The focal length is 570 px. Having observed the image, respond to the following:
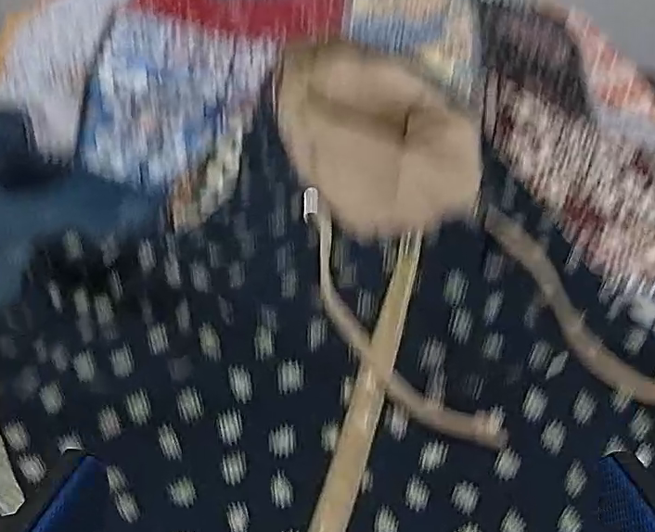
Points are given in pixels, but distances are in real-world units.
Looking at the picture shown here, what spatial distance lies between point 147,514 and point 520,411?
0.565 feet

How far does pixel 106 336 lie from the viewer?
288 millimetres

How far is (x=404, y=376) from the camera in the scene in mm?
261

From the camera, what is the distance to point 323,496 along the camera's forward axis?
0.735ft

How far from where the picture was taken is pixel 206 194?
426mm

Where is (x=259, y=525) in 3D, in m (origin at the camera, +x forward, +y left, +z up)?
(0.215, 0.028, -0.105)

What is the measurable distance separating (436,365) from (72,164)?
0.384 meters

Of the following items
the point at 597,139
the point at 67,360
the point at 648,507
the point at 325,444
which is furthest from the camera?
the point at 597,139

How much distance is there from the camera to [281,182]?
0.372 m

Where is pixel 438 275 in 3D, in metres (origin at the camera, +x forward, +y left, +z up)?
(0.281, -0.055, -0.005)

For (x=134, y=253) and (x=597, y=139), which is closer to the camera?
(x=134, y=253)

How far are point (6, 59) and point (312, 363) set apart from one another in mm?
457

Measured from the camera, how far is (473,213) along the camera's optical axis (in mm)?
296

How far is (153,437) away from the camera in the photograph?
246 mm

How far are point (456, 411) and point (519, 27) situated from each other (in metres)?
0.473

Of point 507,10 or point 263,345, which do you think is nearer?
point 263,345

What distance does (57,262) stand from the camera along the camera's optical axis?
309 millimetres

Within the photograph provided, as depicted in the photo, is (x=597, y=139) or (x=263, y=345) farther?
(x=597, y=139)

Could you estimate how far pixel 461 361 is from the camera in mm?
261

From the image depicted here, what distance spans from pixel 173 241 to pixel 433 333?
151mm

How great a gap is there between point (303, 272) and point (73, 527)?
0.224 meters

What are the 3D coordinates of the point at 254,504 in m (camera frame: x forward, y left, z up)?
(0.222, 0.031, -0.098)

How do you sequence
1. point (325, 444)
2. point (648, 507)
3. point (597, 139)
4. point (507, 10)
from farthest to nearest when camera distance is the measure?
point (507, 10) > point (597, 139) > point (325, 444) > point (648, 507)
